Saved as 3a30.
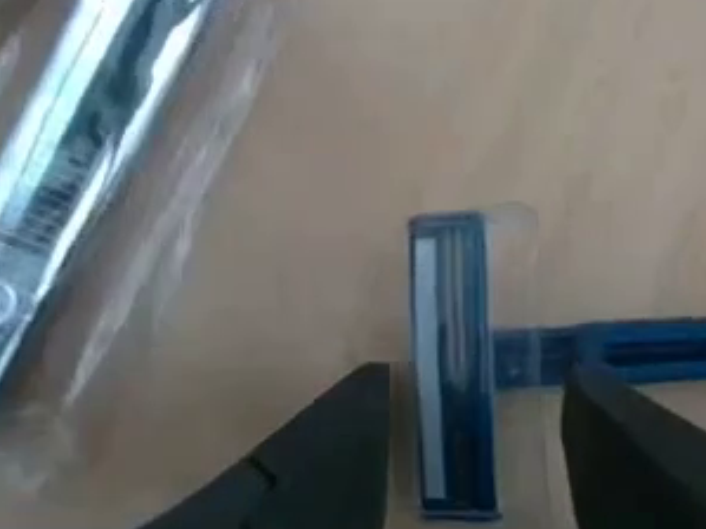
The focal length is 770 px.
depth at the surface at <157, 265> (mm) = 110
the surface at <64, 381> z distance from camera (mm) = 104
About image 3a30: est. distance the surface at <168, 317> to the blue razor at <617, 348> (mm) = 68
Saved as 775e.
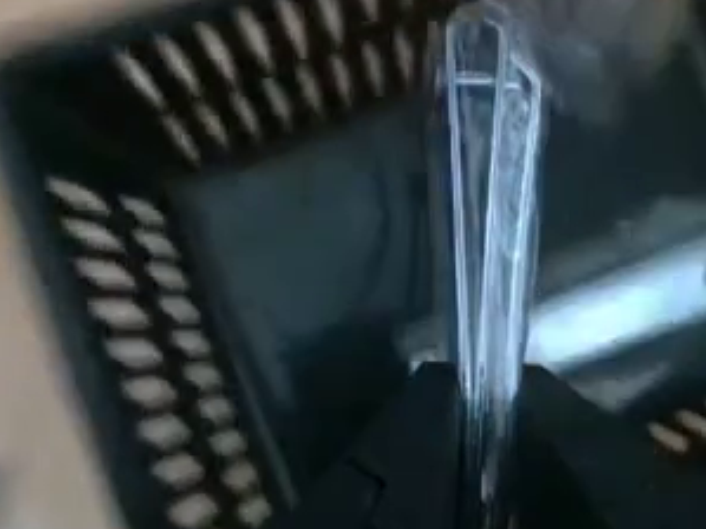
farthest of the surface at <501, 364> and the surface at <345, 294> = surface at <345, 294>
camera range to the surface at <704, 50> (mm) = 167
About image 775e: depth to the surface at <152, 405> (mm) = 130
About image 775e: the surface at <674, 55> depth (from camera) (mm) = 169
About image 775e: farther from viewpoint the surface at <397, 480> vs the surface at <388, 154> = surface at <388, 154>
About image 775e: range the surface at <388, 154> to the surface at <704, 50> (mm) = 75
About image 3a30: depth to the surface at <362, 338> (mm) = 114
